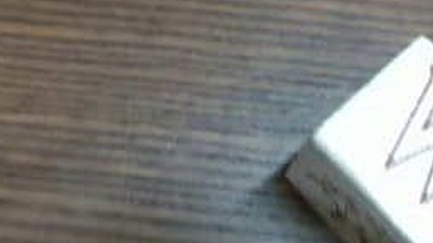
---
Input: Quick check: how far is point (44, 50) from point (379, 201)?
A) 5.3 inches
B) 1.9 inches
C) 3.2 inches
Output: C) 3.2 inches
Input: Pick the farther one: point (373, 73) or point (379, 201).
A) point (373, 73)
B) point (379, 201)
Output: A) point (373, 73)
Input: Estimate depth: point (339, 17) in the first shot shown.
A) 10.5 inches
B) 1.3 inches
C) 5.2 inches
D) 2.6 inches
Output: C) 5.2 inches
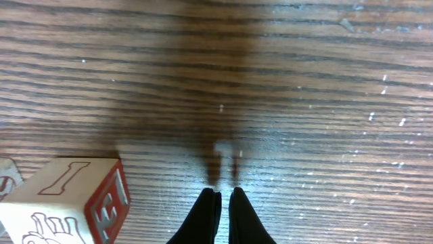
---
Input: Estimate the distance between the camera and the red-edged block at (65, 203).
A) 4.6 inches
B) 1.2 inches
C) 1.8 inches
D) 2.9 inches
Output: D) 2.9 inches
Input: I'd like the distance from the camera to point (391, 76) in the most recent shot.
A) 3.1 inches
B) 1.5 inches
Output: A) 3.1 inches
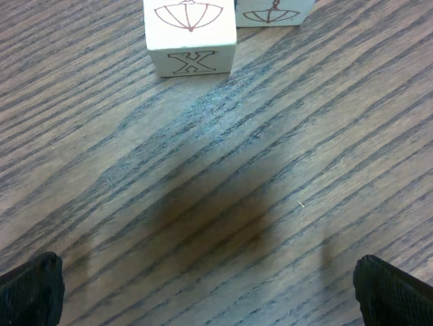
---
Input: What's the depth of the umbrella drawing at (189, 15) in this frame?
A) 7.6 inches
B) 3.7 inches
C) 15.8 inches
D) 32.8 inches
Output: B) 3.7 inches
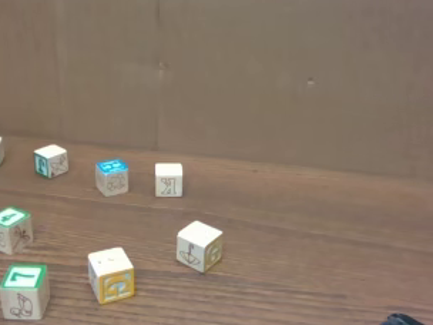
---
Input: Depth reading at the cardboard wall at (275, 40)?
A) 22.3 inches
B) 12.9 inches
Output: A) 22.3 inches
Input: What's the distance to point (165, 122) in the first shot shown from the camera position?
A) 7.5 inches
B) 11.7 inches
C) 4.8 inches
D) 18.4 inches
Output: C) 4.8 inches
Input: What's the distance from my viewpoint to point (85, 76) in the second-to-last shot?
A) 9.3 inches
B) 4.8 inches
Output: B) 4.8 inches
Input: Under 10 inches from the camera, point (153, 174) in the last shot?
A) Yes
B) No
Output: B) No
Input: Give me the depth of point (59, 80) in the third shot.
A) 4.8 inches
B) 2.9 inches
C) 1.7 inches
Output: A) 4.8 inches
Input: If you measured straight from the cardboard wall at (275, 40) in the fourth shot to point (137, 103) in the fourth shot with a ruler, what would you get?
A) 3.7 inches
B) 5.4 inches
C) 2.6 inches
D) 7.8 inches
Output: D) 7.8 inches
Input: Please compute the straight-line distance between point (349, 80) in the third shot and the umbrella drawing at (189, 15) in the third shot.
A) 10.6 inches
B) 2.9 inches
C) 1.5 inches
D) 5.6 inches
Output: B) 2.9 inches
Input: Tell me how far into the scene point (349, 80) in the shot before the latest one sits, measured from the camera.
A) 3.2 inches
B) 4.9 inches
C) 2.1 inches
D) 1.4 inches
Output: B) 4.9 inches
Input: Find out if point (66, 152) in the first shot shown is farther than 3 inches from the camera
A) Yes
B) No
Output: A) Yes
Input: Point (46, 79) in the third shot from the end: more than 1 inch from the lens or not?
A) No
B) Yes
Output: B) Yes
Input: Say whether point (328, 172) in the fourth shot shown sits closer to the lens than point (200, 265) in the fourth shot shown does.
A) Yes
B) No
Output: B) No
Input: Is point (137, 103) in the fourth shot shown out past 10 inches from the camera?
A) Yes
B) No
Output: A) Yes
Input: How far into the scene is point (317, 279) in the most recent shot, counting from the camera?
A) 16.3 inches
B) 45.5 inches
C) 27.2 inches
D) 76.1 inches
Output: A) 16.3 inches
